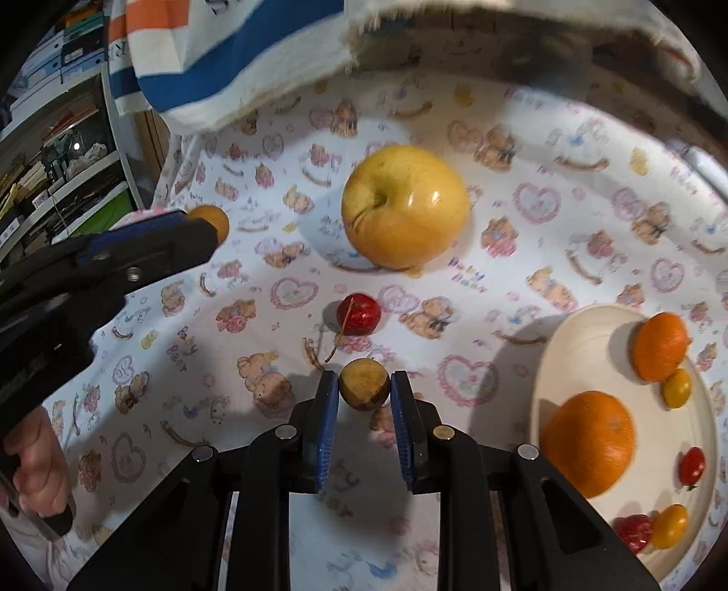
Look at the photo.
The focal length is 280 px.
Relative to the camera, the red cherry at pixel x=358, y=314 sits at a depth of 6.2 inches.
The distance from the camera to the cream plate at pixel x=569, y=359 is 5.3 inches.
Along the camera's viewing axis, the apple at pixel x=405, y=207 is 6.3 inches out.
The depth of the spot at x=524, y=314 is 6.9 inches.
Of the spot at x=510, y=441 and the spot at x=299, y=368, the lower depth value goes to the spot at x=510, y=441.
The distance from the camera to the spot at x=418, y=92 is 6.3 inches.
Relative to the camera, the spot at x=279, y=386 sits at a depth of 5.8 inches.
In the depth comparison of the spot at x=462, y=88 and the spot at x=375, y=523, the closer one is the spot at x=375, y=523.
